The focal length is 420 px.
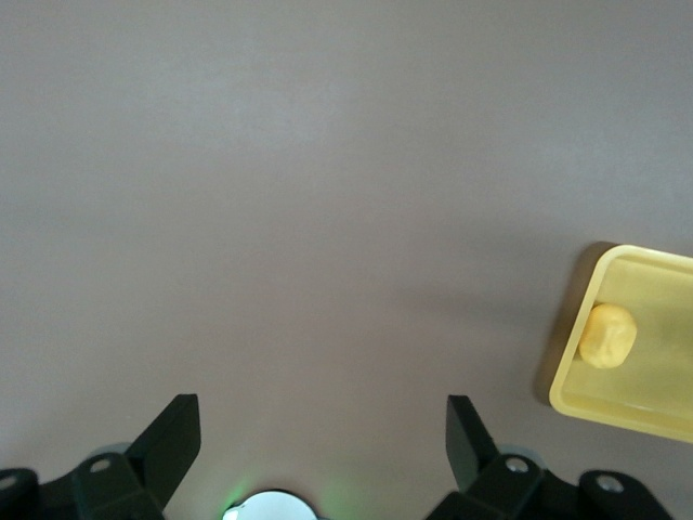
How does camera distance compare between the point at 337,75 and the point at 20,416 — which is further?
the point at 20,416

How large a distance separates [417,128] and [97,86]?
1.465 ft

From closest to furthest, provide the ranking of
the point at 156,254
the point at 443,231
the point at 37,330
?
the point at 443,231, the point at 156,254, the point at 37,330

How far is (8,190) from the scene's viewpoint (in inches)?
24.64

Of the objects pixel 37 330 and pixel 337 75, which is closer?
pixel 337 75

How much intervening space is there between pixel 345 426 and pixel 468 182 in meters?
0.415

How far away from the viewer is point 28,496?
9.7cm

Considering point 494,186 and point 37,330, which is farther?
point 37,330

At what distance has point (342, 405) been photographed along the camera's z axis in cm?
65.7

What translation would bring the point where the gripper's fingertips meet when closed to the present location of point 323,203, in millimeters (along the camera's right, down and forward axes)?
(-27, -148, 425)

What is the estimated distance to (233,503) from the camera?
0.720m

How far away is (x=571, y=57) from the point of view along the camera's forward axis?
519mm

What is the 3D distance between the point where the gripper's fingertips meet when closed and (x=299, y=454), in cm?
58.1

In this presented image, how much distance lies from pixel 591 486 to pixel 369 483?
0.667 m

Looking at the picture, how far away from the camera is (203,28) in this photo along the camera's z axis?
55.1 cm

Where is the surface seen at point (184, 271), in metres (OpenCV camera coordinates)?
(-0.249, 0.010, 0.630)

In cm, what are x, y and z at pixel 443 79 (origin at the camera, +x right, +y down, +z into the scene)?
(12.1, -23.9, 53.9)

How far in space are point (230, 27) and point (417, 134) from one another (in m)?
0.284

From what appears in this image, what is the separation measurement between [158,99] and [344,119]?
0.261 m

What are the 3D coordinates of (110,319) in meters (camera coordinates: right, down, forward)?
(-0.378, 0.086, 0.660)

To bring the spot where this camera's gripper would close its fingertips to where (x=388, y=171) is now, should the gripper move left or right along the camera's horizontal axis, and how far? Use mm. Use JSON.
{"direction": "right", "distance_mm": 63}

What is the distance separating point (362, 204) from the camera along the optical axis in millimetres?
585

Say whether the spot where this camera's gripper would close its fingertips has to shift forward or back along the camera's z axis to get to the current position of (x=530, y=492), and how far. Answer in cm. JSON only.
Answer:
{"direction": "back", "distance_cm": 7.0}

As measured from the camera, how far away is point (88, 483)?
0.098 m

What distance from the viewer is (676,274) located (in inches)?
22.53

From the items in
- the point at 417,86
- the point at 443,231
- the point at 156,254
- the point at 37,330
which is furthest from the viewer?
the point at 37,330

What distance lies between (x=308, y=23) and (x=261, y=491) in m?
0.723
